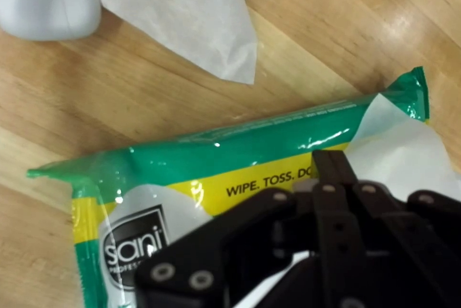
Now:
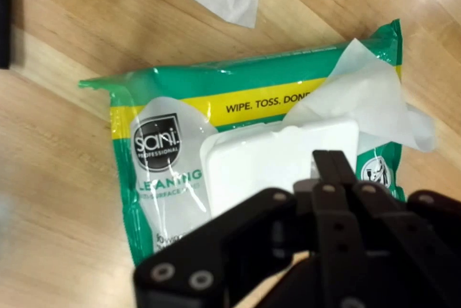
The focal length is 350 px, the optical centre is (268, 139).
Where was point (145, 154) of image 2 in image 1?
[119, 268]
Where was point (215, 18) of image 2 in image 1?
[206, 76]
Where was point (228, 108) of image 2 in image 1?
[229, 190]
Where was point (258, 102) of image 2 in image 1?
[266, 179]
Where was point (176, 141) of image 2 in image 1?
[161, 243]
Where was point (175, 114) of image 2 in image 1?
[159, 206]
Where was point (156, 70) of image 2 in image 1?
[132, 150]
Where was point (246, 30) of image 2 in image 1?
[244, 87]
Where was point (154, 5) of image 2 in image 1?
[129, 64]
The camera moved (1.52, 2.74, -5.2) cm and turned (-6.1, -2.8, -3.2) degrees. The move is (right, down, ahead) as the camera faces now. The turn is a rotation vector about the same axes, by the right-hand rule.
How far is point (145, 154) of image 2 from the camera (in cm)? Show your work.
Same point in image 1: (119, 268)
Lens distortion: small
Without the rotation = (119, 268) rotated by (6.1, 2.8, 3.2) degrees = (137, 218)
Parallax in y = 218 − 154 = 64 px
Pixels from centre = 218 − 139 = 79 px
Depth = (focal length × move down − pixels from centre × move ahead) / parallax = (350 × 2.74 − 79 × (-5.2)) / 64 = (959 − (-410.8)) / 64 = 1369.8 / 64 = 21.4 cm
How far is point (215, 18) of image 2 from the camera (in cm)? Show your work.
Same point in image 1: (206, 76)
Lens distortion: small
Without the rotation = (206, 76) rotated by (6.1, 2.8, 3.2) degrees = (227, 34)
Parallax in y = 34 − 18 = 16 px
Pixels from centre = 34 − 139 = -105 px
Depth = (focal length × move down − pixels from centre × move ahead) / parallax = (350 × 2.74 − (-105) × (-5.2)) / 16 = (959 − 546) / 16 = 413 / 16 = 25.8 cm
